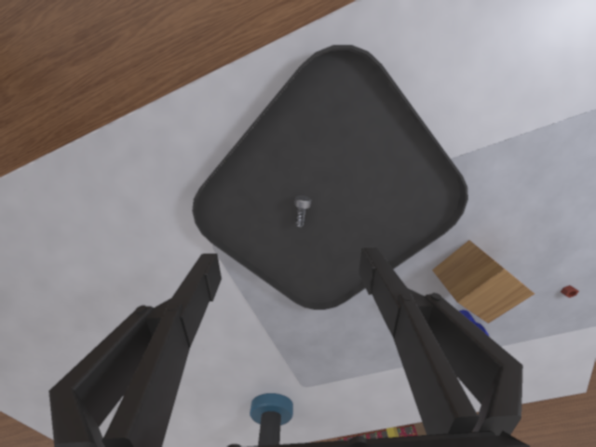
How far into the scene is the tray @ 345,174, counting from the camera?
277 millimetres
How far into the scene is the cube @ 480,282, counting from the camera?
278 millimetres
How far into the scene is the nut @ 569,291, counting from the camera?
351 millimetres
